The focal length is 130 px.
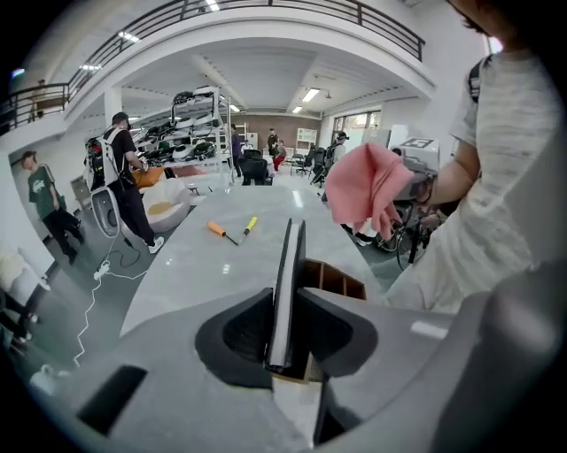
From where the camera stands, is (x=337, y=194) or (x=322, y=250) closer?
(x=337, y=194)

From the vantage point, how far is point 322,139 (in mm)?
5393

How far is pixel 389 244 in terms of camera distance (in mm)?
1439

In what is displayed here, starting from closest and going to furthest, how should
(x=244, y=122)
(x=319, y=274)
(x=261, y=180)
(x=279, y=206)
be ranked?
(x=319, y=274) < (x=279, y=206) < (x=261, y=180) < (x=244, y=122)

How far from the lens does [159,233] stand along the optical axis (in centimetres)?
145.5

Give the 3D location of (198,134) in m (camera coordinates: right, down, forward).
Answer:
(-1.228, -1.266, 1.535)

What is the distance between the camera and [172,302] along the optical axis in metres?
0.236

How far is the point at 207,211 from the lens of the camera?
58.0 cm

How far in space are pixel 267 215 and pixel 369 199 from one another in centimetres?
48.3

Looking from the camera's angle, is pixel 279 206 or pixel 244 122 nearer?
pixel 279 206

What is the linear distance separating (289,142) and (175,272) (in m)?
6.356

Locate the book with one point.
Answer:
(289,257)

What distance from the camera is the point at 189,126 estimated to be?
1.425 meters

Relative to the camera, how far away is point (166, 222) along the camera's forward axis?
4.718 ft

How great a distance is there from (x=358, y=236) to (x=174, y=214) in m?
2.416

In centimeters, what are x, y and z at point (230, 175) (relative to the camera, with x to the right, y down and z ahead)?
(-100.2, -88.2, 235.2)

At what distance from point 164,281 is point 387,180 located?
0.498 m

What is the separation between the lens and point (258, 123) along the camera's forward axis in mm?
5035
